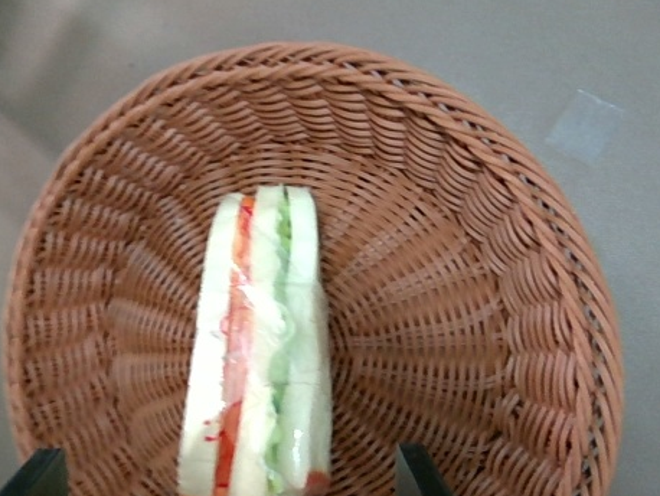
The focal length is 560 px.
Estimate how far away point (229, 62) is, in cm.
26.2
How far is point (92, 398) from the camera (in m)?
0.32
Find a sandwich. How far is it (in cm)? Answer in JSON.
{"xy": [258, 349], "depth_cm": 21.6}
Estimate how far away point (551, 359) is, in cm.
23.3
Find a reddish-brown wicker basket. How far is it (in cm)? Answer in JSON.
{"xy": [482, 270], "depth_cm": 26.7}
